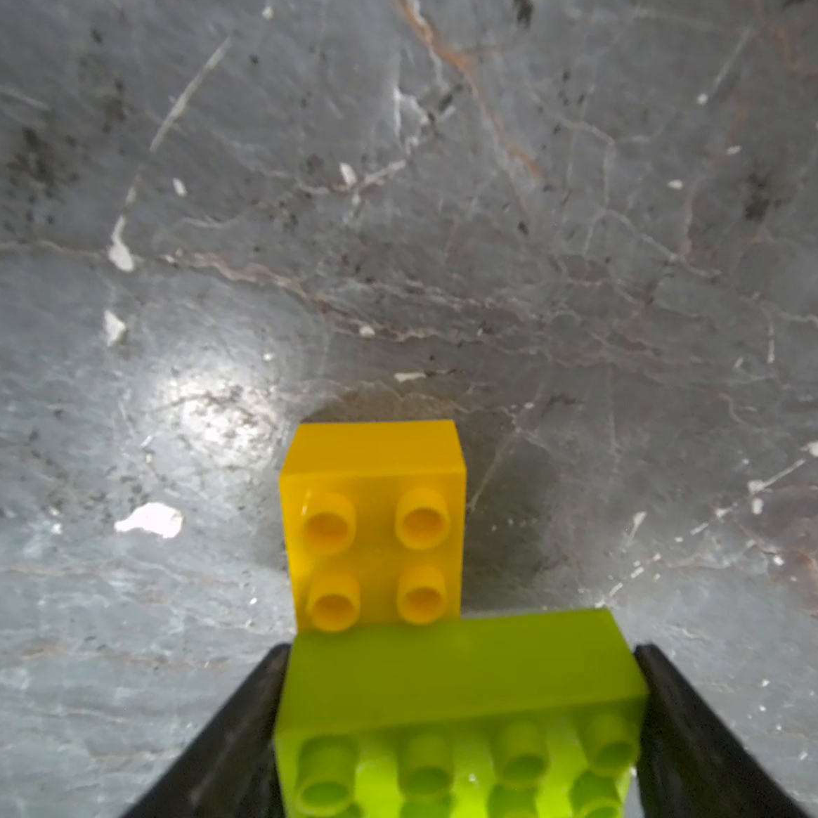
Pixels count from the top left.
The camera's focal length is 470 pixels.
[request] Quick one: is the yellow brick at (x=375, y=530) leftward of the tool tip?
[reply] Yes.
